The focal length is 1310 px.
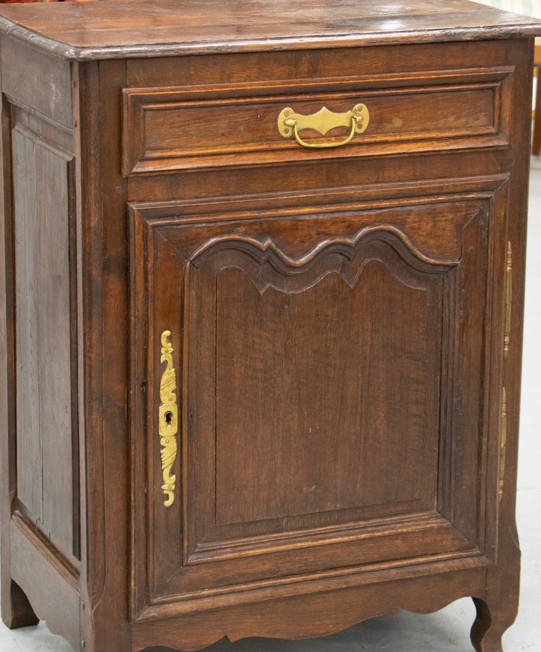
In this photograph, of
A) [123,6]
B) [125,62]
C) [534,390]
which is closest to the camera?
[125,62]

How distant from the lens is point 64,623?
6.80 ft

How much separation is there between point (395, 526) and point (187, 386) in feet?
1.44

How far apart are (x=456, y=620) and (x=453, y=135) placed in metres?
0.91

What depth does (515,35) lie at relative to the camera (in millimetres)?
1947

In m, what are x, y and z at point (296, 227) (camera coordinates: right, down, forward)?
(0.04, -0.14, 1.93)

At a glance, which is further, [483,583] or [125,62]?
[483,583]

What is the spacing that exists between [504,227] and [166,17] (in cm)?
62

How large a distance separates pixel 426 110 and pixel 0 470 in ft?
3.12

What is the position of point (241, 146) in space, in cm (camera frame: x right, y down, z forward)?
(-4, -25, 186)

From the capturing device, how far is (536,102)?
210 inches

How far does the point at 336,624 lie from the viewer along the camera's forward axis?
2.11m

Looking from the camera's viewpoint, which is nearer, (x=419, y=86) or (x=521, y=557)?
(x=419, y=86)

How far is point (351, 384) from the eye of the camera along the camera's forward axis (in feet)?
6.66

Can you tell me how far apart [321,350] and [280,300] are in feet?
0.35

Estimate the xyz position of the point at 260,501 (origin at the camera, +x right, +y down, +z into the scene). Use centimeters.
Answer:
(-2, 27, 202)

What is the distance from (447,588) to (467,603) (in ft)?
0.91

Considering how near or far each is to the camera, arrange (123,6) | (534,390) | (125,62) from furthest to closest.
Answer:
(534,390), (123,6), (125,62)

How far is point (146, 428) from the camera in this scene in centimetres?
191

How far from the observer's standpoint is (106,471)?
191 cm

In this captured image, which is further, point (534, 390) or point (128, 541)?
point (534, 390)

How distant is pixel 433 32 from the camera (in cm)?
190

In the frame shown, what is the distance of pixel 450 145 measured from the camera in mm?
1971
